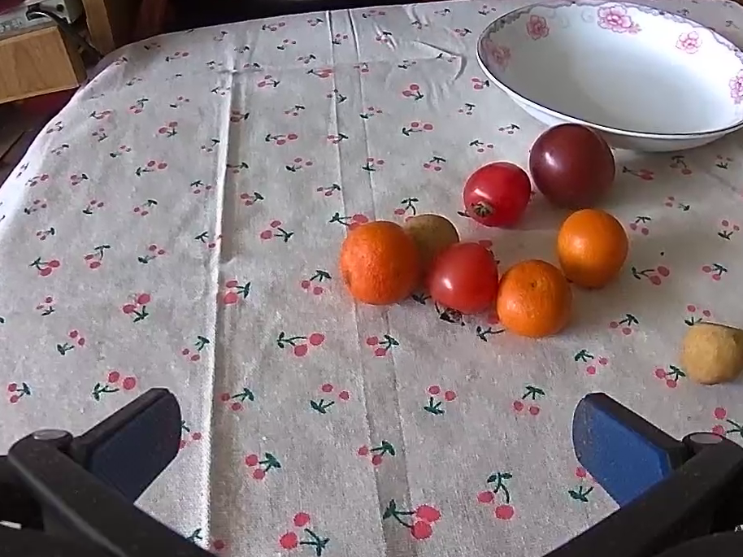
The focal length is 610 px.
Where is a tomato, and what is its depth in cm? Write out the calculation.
Position in the image: (497, 192)
Edges: (463, 194), (531, 194)
Span in pixels = 531 - 463 = 68 px
Actual span ≈ 3.2 cm
Depth = focal length · actual span / span in pixels = 610 · 3.2 / 68 = 28.7 cm
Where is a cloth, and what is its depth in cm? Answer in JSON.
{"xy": [163, 239], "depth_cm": 29.2}
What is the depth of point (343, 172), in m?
0.325
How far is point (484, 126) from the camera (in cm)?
35.2
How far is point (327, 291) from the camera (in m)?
0.262
